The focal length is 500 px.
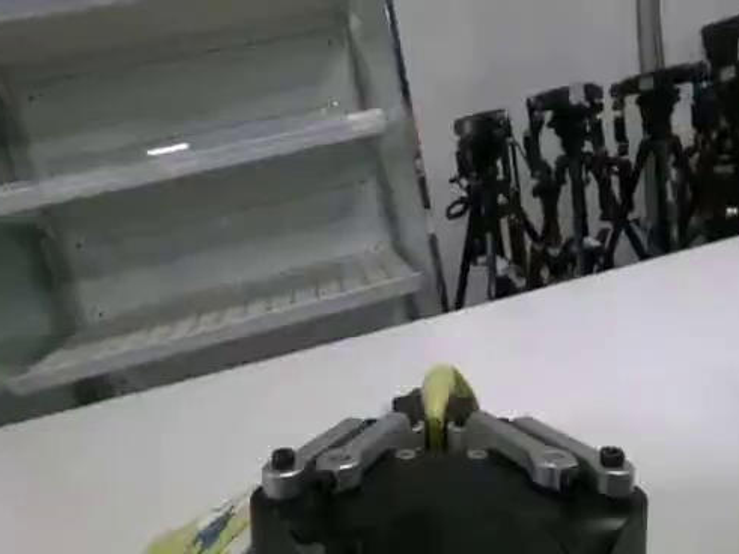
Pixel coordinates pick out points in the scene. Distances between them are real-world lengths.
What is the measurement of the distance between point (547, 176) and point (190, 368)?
3.636 feet

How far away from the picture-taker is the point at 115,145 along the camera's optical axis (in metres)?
1.36

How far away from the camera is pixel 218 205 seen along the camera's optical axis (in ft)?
4.58

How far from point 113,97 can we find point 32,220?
377 mm

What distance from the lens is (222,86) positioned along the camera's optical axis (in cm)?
137.2

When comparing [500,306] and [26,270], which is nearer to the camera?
[500,306]

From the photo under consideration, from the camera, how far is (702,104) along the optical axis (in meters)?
1.21

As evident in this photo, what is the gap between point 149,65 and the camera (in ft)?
4.39

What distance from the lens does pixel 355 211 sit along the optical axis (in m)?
1.44

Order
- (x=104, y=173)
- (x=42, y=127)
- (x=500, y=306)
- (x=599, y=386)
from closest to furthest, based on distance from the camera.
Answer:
(x=599, y=386) < (x=500, y=306) < (x=104, y=173) < (x=42, y=127)

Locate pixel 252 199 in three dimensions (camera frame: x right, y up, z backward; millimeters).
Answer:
(-322, 214, -1404)

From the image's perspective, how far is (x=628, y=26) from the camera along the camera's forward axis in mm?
1675

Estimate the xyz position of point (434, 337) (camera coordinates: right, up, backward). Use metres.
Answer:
(0.080, -0.075, -0.604)

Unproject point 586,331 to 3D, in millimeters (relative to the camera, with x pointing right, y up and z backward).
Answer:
(236, -60, -523)

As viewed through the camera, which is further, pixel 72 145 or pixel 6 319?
pixel 72 145

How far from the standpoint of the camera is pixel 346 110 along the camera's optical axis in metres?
1.43

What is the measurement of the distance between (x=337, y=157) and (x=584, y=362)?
1.07 metres

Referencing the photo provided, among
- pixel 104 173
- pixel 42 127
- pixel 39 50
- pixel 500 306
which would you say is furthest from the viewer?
pixel 42 127

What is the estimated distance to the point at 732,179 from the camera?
134.4cm

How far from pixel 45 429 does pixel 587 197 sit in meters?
1.39

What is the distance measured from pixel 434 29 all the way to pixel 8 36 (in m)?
1.11

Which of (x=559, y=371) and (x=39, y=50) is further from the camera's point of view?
(x=39, y=50)

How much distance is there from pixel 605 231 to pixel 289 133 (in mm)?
964
